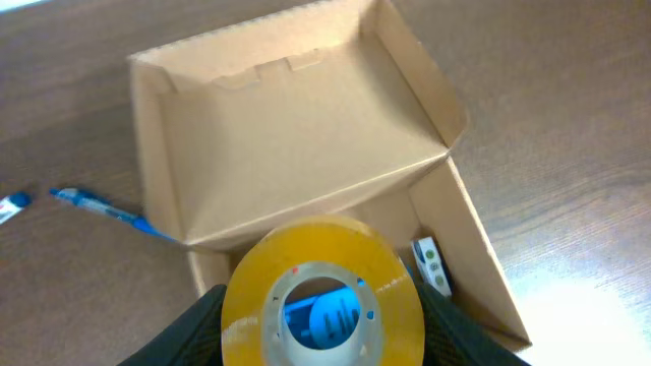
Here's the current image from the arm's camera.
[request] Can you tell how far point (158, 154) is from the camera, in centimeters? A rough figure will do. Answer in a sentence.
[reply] The z-distance from the camera to point (158, 154) is 24 centimeters.
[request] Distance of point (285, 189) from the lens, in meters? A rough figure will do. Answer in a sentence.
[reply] Relative to the camera, point (285, 189) sits at a depth of 0.23 meters.
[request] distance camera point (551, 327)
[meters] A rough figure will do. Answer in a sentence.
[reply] Point (551, 327) lies at roughly 0.31 meters from the camera.
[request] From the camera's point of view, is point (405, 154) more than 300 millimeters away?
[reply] No.
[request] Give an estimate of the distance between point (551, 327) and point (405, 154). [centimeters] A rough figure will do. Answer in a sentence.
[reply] The distance from point (551, 327) to point (405, 154) is 23 centimeters.
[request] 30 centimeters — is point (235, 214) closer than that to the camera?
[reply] Yes.
